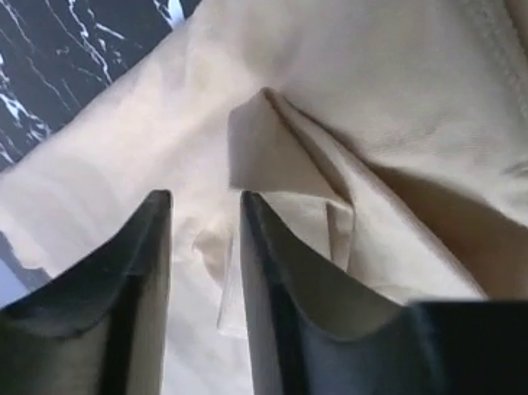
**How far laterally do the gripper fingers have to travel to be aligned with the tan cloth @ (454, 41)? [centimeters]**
That's 5.1 cm right.

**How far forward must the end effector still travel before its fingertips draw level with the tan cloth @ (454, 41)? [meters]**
About 0.006 m.

